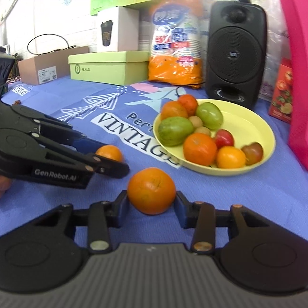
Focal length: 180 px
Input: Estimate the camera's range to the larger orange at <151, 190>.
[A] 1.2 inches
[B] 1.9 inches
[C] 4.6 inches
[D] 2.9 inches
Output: C
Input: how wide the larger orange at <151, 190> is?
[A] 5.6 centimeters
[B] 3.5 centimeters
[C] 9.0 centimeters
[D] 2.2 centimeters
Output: B
